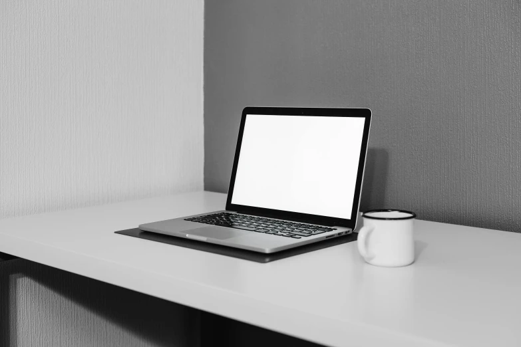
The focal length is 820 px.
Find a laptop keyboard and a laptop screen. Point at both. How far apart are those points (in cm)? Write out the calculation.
Laptop keyboard: at (261, 225), depth ≈ 144.8 cm
Laptop screen: at (299, 163), depth ≈ 153.7 cm
Offset across the image ≈ 13.1 cm
Depth offset = 153.7 - 144.8 = 8.9 cm
Total distance = sqrt(offset across the image^2 + depth offset^2) = sqrt(13.1^2 + 8.9^2) = 15.8 cm
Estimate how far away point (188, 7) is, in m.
1.920
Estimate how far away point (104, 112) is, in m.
1.745
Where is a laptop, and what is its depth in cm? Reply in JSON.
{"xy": [287, 181], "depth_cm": 154.8}
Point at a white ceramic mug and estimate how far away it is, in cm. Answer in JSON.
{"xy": [387, 237], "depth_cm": 123.3}
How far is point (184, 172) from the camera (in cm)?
194.0
